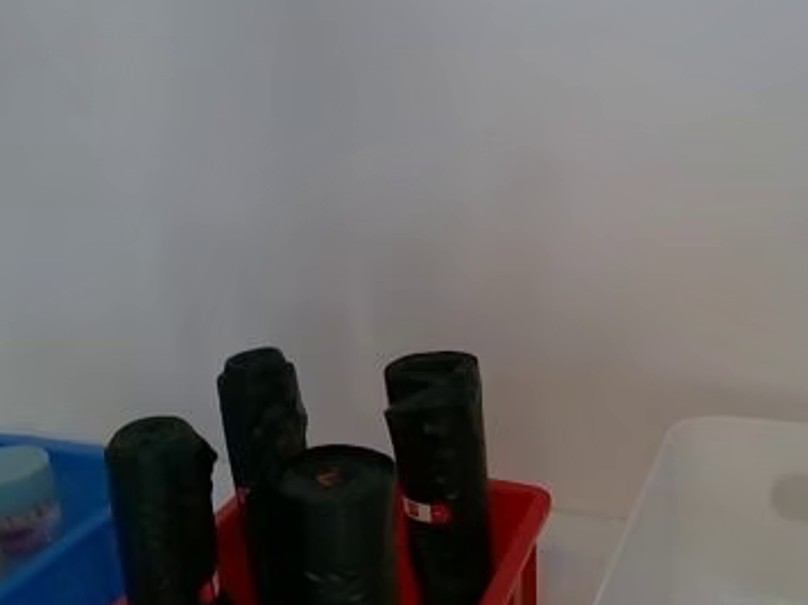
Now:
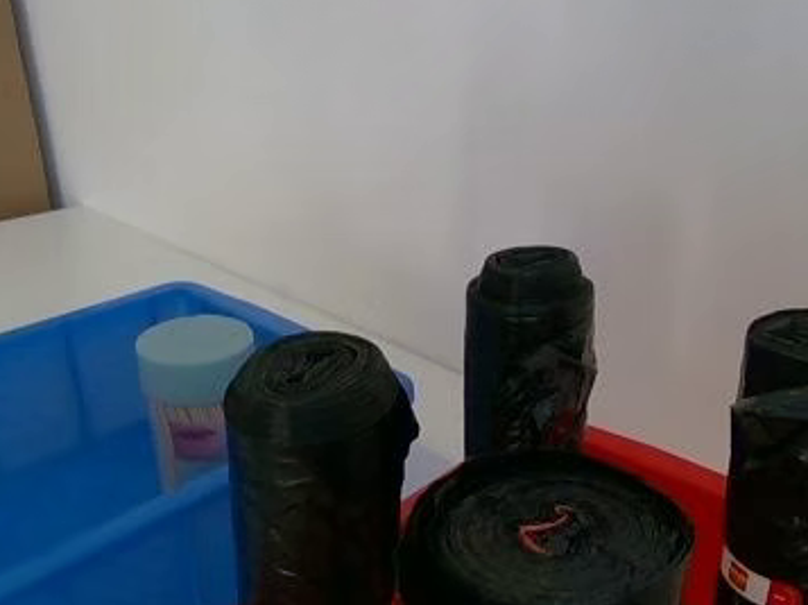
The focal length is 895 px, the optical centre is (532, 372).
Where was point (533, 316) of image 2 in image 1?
[262, 389]
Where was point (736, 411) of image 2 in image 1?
[387, 412]
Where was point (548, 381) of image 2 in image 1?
[280, 425]
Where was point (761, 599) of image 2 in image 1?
[428, 518]
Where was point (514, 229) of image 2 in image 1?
[226, 341]
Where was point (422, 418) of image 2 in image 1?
hidden
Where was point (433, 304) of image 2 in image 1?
[170, 410]
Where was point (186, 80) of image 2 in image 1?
out of view
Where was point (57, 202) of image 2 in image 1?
out of view
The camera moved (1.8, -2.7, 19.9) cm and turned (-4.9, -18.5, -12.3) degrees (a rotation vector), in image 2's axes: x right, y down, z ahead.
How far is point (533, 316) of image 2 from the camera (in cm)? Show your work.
Match in image 1: (262, 389)
Lens distortion: small
Without the rotation = (262, 389) rotated by (4.9, 18.5, 12.3) degrees = (567, 288)
Parallax in x = 567 − 533 = 34 px
Pixels from centre = 567 − 532 = 35 px
Depth = (focal length × move right − pixels from centre × move ahead) ÷ parallax = (895 × 1.8 − 35 × 19.9) ÷ 34 = (1611 − 696.5) ÷ 34 = 914.5 ÷ 34 = 26.9 cm
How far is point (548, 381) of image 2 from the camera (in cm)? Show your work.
Match in image 1: (280, 425)
Lens distortion: small
Without the rotation = (280, 425) rotated by (4.9, 18.5, 12.3) degrees = (576, 325)
Parallax in y = 325 − 381 = -56 px
Pixels from centre = 325 − 372 = -47 px
Depth = (focal length × move down − pixels from centre × move ahead) ÷ parallax = (895 × (-2.7) − (-47) × 19.9) ÷ (-56) = (-2416.5 − (-935.3)) ÷ (-56) = -1481.2 ÷ (-56) = 26.4 cm
